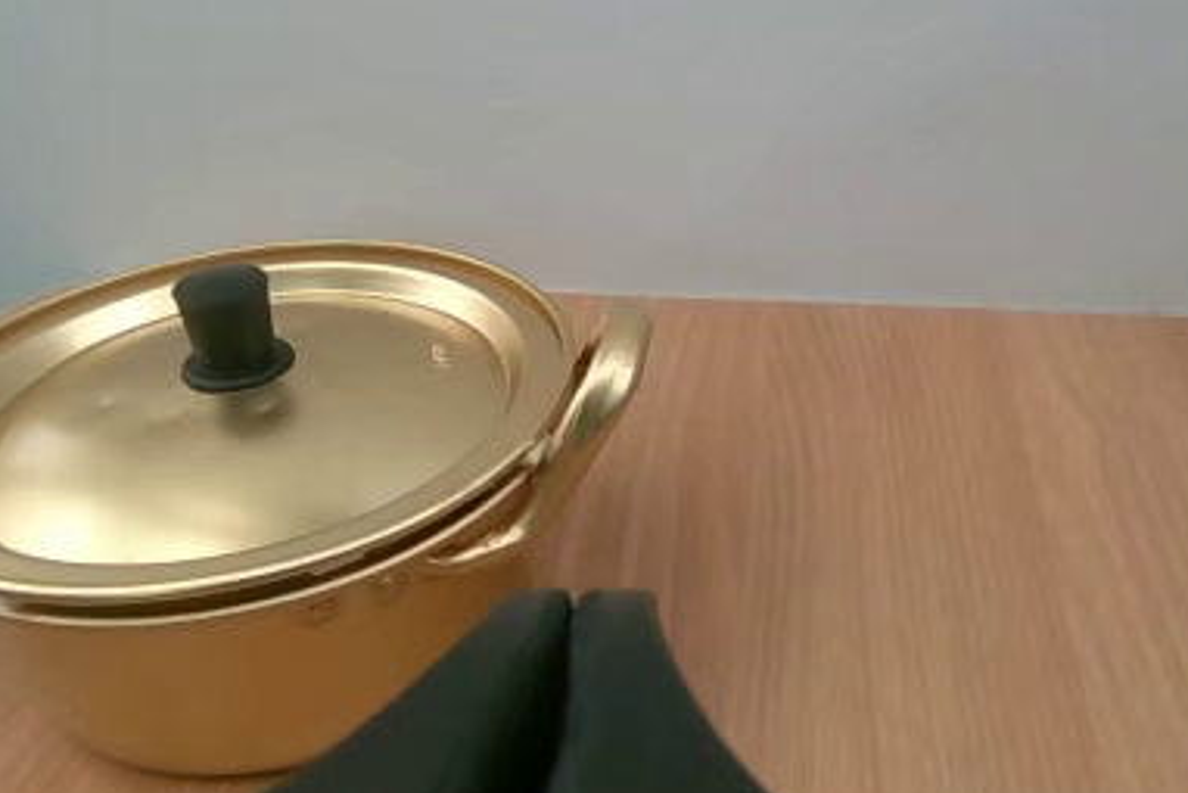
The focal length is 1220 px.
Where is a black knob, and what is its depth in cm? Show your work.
Location: (222, 300)
Edges: (229, 265), (239, 386)
Apparent size = √((239 − 229)² + (386 − 265)²) = 121 px
Real size ≈ 3.0 cm
Depth = focal length × real size ÷ apparent size = 1220 × 3.0 ÷ 121 = 30.2 cm
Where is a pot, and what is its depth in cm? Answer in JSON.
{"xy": [234, 486], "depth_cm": 26.4}
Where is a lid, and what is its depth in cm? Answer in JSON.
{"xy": [234, 418], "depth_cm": 28.6}
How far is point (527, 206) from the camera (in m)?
0.497
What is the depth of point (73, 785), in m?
0.286
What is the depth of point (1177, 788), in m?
0.277
